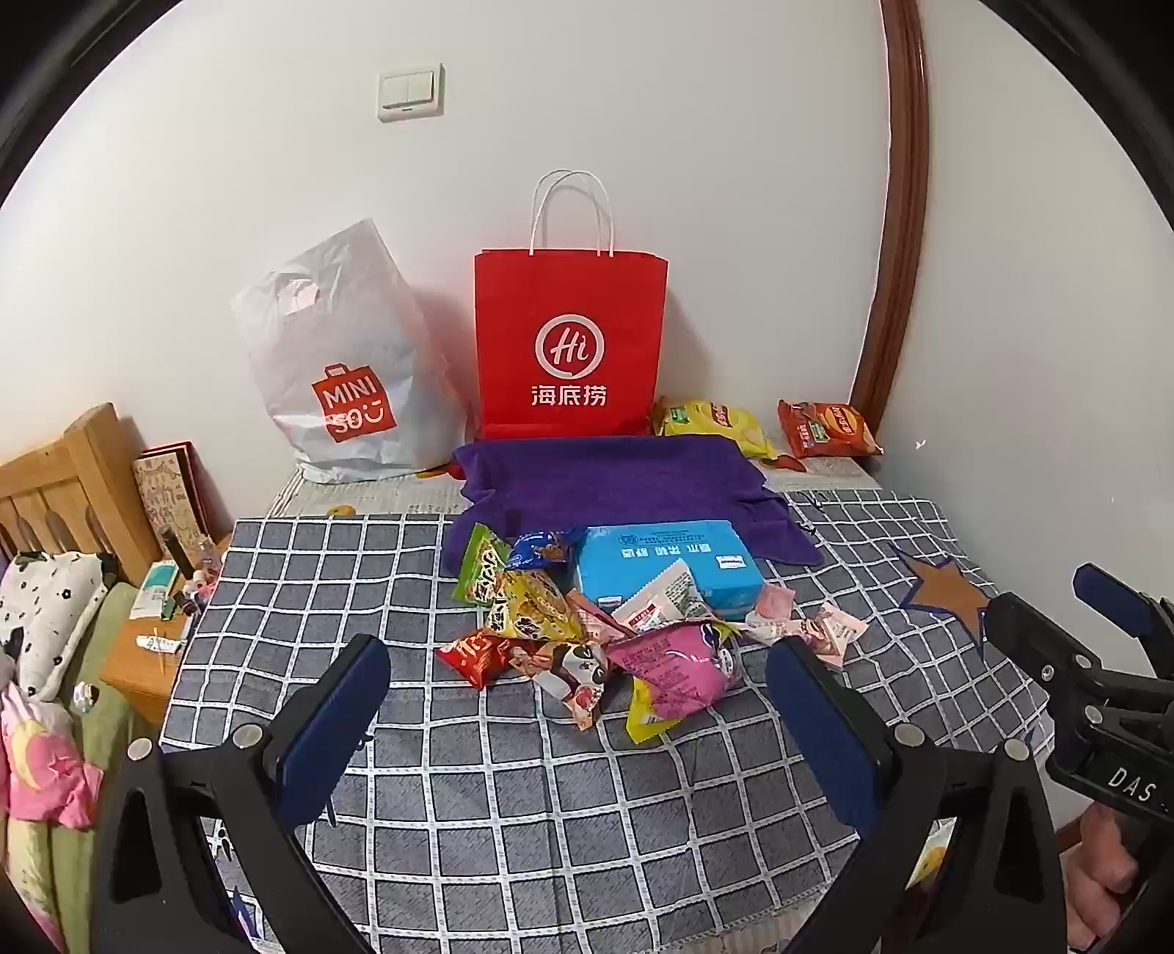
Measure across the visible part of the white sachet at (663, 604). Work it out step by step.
Real span ≈ 6.2 cm
Edge pixels: (625, 625), (696, 588)
Span in pixels = √((696 − 625)² + (625 − 588)²) = 80 px
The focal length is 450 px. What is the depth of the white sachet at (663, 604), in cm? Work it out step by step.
Depth = focal length × real span / span in pixels = 450 × 6.2 / 80 = 34.9 cm
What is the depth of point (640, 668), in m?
0.278
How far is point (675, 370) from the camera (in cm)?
68.1
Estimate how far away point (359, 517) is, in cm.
45.5
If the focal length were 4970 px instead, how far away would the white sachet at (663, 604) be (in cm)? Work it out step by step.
Depth = focal length × real span / span in pixels = 4970 × 6.2 / 80 = 385.2 cm
